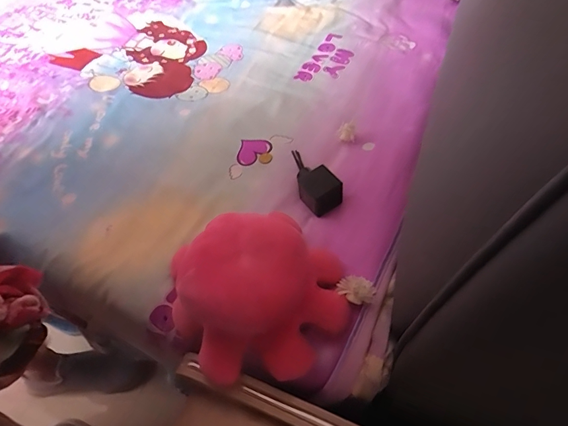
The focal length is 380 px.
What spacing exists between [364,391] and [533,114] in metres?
0.546

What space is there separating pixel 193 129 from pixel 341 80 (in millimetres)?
291

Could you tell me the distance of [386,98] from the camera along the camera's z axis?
2.202 feet

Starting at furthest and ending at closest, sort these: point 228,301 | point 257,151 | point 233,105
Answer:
point 233,105
point 257,151
point 228,301

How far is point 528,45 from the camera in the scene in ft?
1.648

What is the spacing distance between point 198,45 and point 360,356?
68.3 centimetres

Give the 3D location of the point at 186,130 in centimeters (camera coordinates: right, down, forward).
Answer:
(-16.4, -13.9, 63.9)

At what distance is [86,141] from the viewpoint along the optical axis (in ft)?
1.979

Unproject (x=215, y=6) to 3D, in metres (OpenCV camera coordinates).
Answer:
(-0.158, -0.477, 0.875)

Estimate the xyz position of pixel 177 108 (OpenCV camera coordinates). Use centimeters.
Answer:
(-18.5, -18.2, 66.1)

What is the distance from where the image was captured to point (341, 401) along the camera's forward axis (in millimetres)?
395

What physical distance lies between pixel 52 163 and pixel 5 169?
0.072 meters

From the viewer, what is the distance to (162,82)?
0.716 metres

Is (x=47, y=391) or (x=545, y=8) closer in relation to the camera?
(x=545, y=8)

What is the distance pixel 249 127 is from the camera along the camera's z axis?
2.094ft

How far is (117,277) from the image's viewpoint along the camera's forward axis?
468 mm

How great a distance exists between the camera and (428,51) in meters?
0.782

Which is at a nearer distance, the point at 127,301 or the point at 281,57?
the point at 127,301

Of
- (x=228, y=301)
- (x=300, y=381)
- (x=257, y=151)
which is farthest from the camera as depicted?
(x=257, y=151)

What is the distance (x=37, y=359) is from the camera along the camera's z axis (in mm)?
790

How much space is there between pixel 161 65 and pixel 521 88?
0.643 m

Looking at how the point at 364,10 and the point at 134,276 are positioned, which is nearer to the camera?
the point at 134,276

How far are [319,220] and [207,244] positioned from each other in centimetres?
19.6
